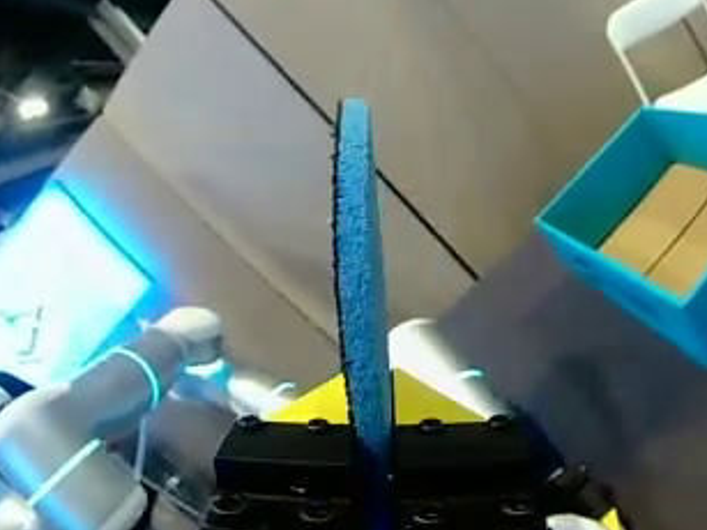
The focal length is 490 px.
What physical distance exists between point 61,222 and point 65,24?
459.3 cm

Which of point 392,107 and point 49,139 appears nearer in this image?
point 392,107

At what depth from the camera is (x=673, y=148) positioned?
0.716 meters

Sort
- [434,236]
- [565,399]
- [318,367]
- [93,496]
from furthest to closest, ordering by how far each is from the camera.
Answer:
[318,367] > [434,236] > [565,399] > [93,496]

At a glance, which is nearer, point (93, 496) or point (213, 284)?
point (93, 496)

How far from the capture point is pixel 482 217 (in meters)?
1.854

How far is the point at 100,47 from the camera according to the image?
5329mm

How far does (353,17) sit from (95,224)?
138.4 centimetres

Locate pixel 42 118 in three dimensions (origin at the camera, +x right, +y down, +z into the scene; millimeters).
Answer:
(-3970, -1679, 5023)

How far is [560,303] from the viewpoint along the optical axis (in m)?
0.796

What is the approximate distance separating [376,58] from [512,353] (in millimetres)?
1234

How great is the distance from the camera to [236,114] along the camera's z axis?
1.686 m

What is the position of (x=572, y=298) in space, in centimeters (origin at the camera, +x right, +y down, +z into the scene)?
(37.4, 6.6, 77.8)

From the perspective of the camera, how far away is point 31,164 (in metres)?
4.970

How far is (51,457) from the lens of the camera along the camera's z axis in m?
0.416

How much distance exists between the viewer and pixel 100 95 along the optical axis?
220.17 inches

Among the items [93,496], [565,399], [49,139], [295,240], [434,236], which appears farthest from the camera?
[49,139]

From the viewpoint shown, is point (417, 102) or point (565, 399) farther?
point (417, 102)

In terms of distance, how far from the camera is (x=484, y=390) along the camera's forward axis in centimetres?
55.0

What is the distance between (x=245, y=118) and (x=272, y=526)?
5.753 feet

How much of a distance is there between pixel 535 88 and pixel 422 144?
1.871 ft

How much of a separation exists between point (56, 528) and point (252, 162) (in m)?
1.570

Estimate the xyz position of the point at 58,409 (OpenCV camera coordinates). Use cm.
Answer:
(-32.8, 17.3, 45.7)
